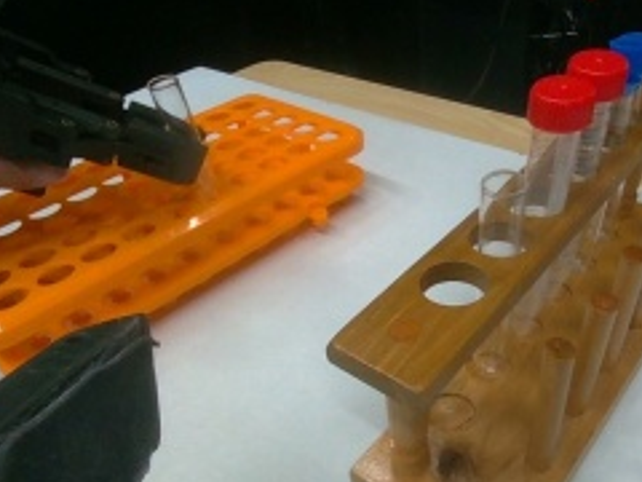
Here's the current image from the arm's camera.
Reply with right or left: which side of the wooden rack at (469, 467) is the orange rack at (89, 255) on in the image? left
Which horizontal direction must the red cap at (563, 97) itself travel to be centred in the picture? left
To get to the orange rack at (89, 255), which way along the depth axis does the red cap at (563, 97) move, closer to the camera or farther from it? farther
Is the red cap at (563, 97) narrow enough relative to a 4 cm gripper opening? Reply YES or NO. YES
